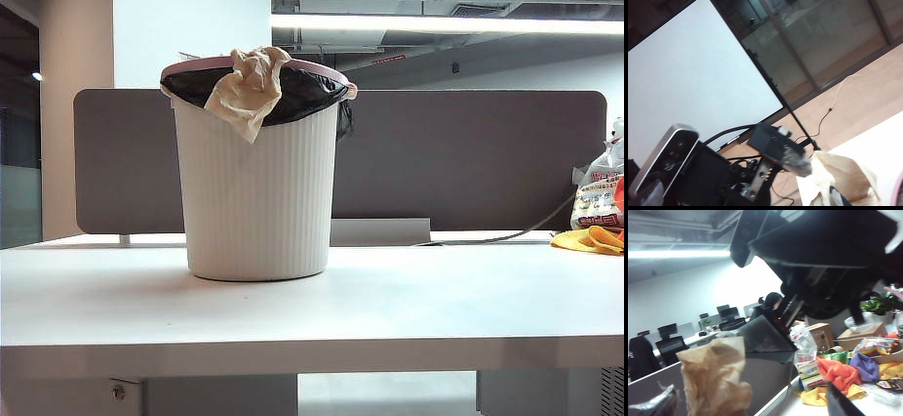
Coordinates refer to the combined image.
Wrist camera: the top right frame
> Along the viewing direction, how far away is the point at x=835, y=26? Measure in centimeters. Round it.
261 cm
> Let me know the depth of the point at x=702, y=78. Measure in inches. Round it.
50 in
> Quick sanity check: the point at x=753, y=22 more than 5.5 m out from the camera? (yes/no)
no
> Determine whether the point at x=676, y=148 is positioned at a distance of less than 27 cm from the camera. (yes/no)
yes
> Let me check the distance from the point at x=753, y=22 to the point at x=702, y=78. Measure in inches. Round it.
60 in
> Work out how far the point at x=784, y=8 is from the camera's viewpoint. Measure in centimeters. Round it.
251 cm
